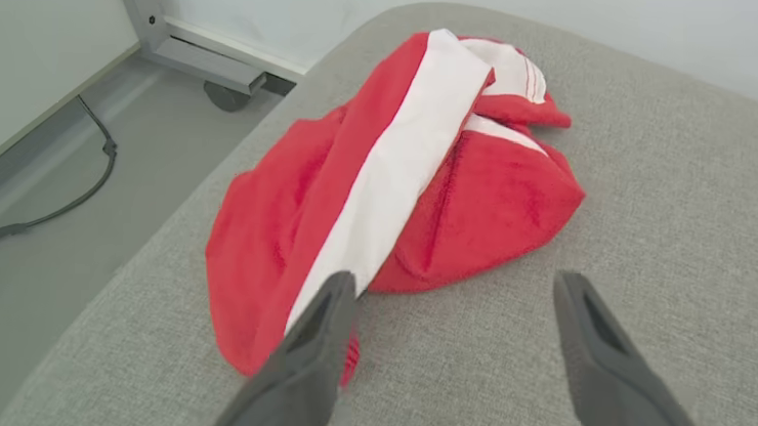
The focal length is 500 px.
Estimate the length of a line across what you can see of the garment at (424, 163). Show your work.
Physical span ~ 20.7 cm
Edge pixels: (206, 260), (556, 106)
Span in pixels = sqrt((556 - 206)**2 + (260 - 106)**2) = 382 px
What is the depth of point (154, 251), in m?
0.257
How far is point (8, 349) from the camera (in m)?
0.570
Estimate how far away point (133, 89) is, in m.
0.807
